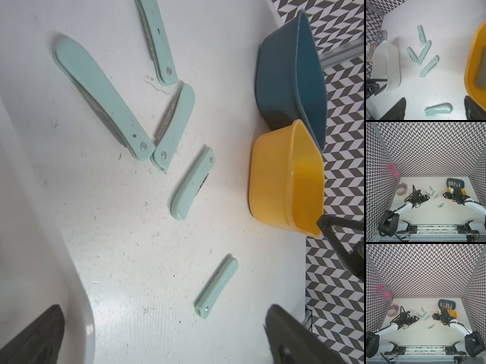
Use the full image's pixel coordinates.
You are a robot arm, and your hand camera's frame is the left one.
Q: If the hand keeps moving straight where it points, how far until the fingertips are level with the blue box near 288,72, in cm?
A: 31.2
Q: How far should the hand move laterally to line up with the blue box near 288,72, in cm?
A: right 21.2
